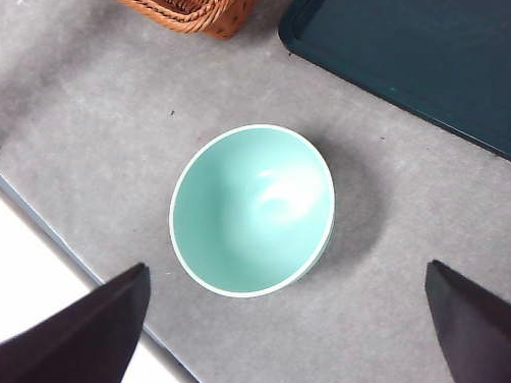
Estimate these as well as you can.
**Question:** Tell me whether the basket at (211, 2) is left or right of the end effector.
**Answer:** left

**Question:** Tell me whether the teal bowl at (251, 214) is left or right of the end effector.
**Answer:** left

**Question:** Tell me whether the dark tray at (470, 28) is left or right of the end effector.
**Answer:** right

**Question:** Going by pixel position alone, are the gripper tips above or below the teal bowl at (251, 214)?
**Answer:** below

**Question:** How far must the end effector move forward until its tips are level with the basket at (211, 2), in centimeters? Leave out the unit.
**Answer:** 29.2

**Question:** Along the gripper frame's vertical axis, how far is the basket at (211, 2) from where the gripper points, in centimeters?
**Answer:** 6.1 up

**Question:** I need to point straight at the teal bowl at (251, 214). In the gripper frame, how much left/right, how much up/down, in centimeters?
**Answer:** 2.9 to the left, 9.5 down

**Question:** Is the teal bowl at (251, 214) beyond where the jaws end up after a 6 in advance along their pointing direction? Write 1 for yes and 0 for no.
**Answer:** 1

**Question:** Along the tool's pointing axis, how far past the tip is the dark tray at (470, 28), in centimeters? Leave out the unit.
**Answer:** 26.9

